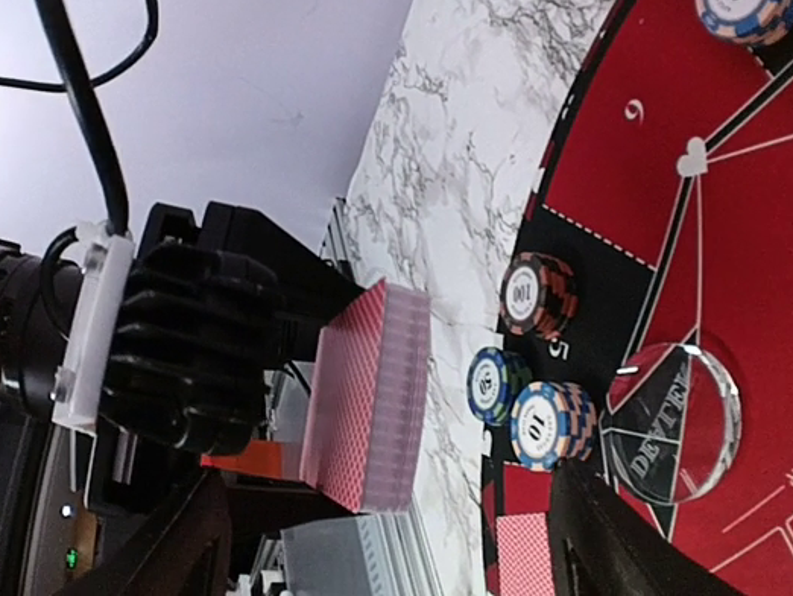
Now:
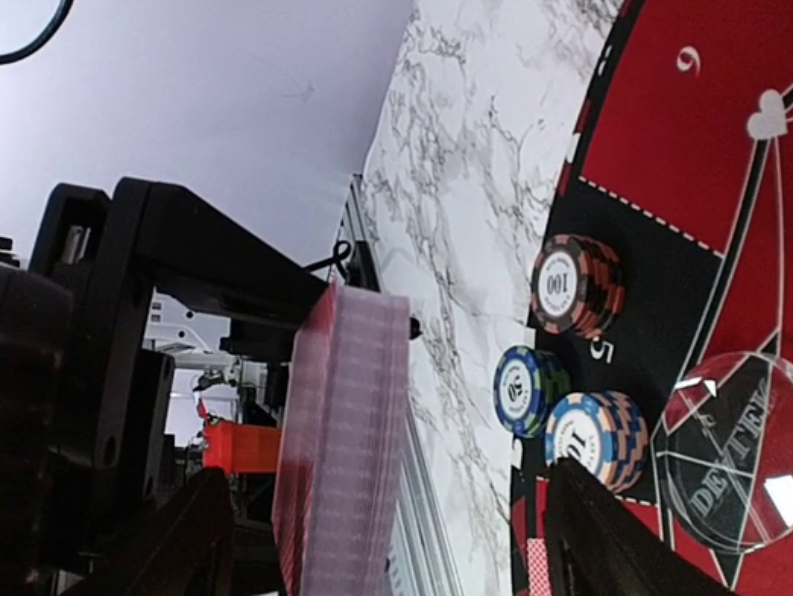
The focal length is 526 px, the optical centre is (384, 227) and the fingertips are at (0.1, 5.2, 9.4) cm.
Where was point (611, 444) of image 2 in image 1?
[565, 422]
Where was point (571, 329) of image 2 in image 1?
[533, 330]
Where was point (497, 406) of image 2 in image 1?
[470, 400]
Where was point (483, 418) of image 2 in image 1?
[457, 416]
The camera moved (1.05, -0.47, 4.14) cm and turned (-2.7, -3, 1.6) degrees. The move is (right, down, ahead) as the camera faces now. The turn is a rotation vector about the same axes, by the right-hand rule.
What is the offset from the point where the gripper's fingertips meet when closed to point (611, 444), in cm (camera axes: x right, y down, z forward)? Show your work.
Same point in image 1: (565, 422)
Lens distortion: too large to triangulate
Depth by eye ~ 15.4 cm
Right of the camera ~ 7.6 cm
Down from the camera ~ 7.2 cm
Offset = (right, down, depth) - fingertips = (7.6, 7.2, 15.4) - (0.1, 5.2, 9.4) = (7.5, 2.0, 6.0) cm
Would closing now pinch that exact spot? no
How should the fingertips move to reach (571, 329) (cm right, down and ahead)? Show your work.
Same point in image 1: (533, 330)
Lens distortion: small
Corrected for the turn = (533, 330) rotated by (2.7, 3, -1.6) degrees = (564, 301)
Shift in y = 301 - 329 = -28 px
Pixels from centre = 301 - 227 = 74 px
Depth = (focal length * move down - pixels from centre * move ahead) / shift = (526 * (-0.47) - 74 * 4.14) / (-28) = (-247.22 - 306.36) / (-28) = -553.58 / (-28) = 19.8 cm
Right of the camera ~ 7.5 cm
Down from the camera ~ 4.1 cm
Offset = (right, down, depth) - fingertips = (7.5, 4.1, 19.8) - (0.1, 5.2, 9.4) = (7.4, -1.1, 10.4) cm
Would closing now pinch that exact spot? no
